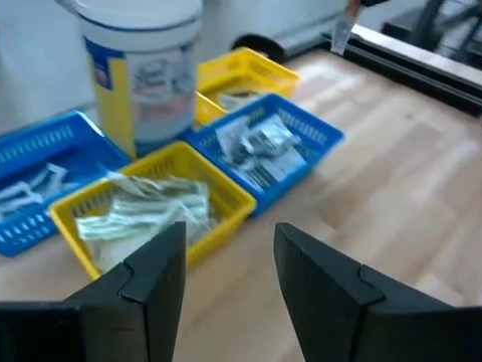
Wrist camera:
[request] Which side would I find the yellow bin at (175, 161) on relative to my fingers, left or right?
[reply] Left.
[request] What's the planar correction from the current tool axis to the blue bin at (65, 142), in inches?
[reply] 6.8 in left, 1.2 in down.
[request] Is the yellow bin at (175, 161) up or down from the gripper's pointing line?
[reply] Down.
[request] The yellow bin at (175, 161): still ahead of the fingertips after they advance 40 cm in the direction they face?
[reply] No.
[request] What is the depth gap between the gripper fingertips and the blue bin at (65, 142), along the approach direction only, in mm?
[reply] Around 285 mm.
